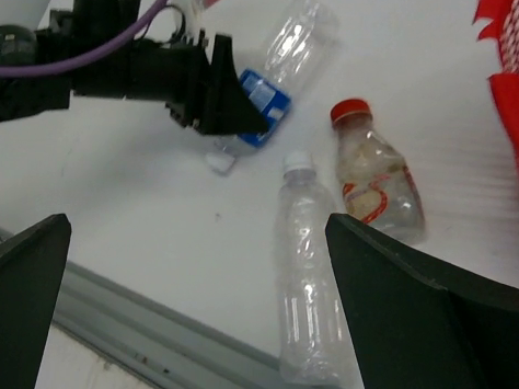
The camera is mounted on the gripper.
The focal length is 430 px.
Should the operator aim the camera further left or right to frame the red-capped bottle seen at [375, 183] in the middle?
right
Looking from the camera, should the label 'the red-capped bottle seen at [375, 183] is on the left of the held bottle seen at [268, 99]' be rejected?
yes
